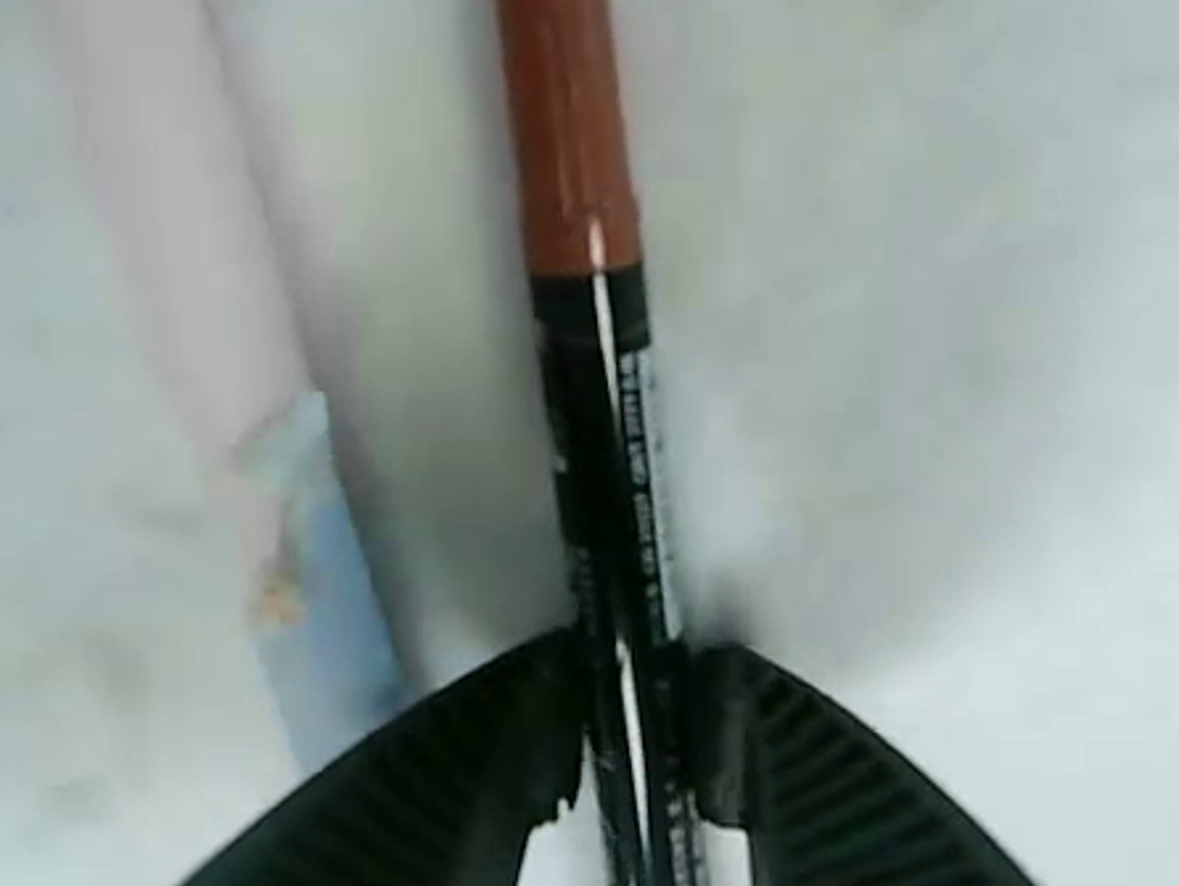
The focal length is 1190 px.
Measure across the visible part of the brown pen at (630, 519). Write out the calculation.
True size ≈ 1.0 cm
Endpoints: (562, 526), (668, 516)
Size in pixels = √((668 - 562)² + (526 - 516)²) = 106 px
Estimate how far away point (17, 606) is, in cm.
12.4
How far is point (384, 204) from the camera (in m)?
0.104
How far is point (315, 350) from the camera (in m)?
0.111
